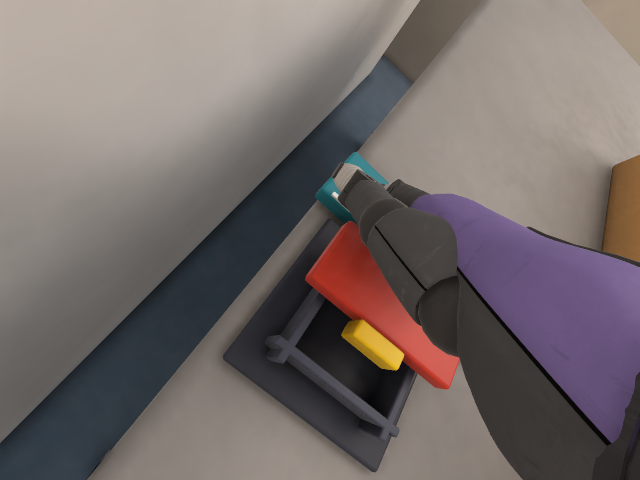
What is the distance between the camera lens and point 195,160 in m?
0.430

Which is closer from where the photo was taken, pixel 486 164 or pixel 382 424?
pixel 382 424

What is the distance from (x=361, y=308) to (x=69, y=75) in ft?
0.723

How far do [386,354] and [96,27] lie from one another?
0.819 ft

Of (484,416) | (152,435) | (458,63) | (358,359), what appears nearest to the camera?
(484,416)

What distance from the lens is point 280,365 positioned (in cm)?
20.0

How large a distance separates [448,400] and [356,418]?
0.090 metres

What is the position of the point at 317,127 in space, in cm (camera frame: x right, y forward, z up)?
(-1.0, 121.5, 44.4)

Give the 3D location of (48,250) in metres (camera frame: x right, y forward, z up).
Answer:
(-0.254, 0.289, -0.010)

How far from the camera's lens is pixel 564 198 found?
1.347ft

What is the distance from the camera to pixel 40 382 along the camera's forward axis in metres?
0.564

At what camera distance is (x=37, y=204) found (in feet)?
0.767

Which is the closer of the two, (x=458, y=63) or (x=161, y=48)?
(x=161, y=48)

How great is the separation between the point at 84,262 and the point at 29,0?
1.004ft

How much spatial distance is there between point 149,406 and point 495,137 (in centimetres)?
44.7

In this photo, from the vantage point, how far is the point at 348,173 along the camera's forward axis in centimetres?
15.4

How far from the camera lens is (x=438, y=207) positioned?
0.106 m

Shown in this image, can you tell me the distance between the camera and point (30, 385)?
52.8 centimetres

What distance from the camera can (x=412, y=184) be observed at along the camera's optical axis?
307 millimetres

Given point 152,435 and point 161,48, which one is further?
point 161,48

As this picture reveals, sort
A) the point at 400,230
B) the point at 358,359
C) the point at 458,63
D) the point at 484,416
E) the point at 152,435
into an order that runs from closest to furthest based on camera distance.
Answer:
the point at 484,416, the point at 400,230, the point at 152,435, the point at 358,359, the point at 458,63

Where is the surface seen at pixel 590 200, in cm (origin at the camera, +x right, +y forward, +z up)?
(38.3, 43.6, 5.6)

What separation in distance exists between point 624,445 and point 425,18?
1.640 metres
